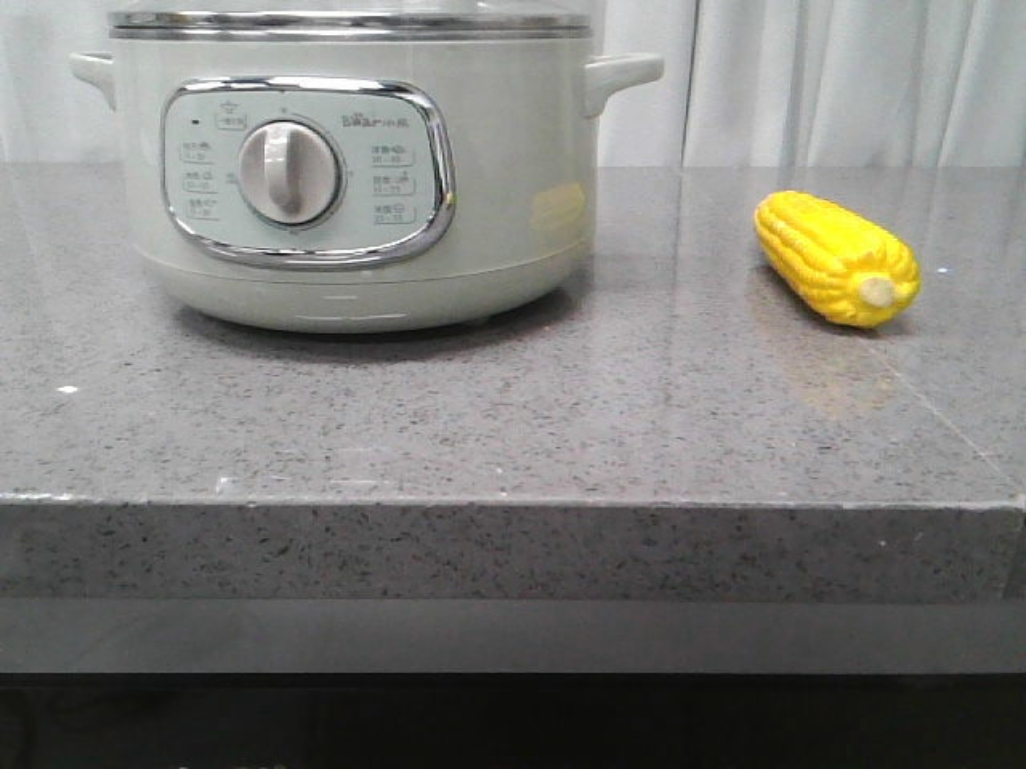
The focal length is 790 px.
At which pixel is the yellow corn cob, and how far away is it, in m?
(844, 266), 0.366 m
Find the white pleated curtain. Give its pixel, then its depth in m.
(741, 84), 0.813 m
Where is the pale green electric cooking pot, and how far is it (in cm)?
(281, 185), 29.7 cm
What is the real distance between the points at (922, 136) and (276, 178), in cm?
78.6
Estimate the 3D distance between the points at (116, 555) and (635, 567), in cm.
17.1
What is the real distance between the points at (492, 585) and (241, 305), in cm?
17.1
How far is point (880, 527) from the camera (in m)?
0.253
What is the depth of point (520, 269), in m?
0.361
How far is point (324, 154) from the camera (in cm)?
30.5
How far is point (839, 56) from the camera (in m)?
0.786
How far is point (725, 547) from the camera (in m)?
0.257
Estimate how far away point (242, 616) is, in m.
0.294
